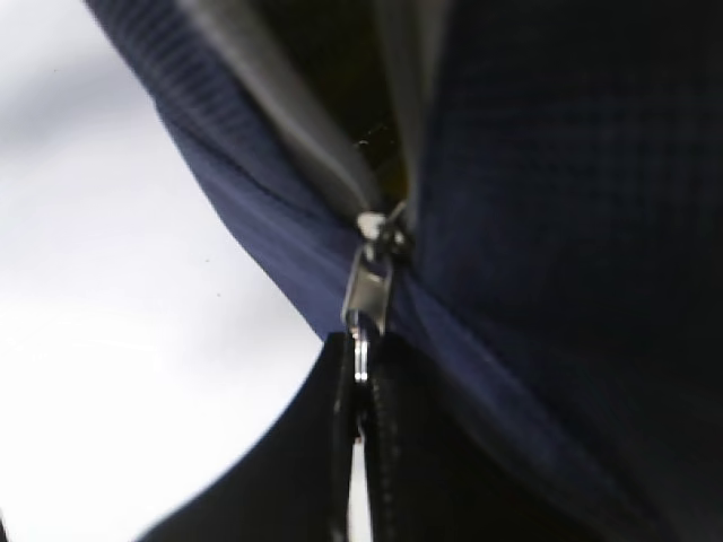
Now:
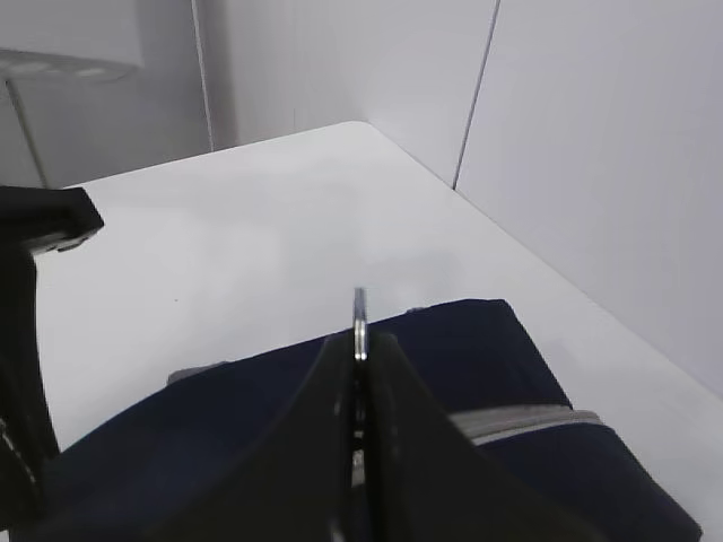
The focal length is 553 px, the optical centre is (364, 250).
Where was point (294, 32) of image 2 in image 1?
out of view
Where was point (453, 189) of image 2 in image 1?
out of view
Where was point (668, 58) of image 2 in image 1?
out of view
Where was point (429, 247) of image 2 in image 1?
out of view
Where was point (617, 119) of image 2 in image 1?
out of view
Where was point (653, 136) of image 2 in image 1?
out of view
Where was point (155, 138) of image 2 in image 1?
out of view
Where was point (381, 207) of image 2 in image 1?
out of view
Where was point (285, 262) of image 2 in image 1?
out of view
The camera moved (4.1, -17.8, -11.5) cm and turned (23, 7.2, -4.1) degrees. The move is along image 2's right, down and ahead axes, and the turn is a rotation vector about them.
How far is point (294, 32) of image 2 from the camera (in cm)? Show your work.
Match in image 1: out of view, so can't triangulate
Depth ≈ 85.8 cm
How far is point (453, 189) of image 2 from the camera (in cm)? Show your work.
Match in image 1: out of view, so can't triangulate
Depth ≈ 68.3 cm
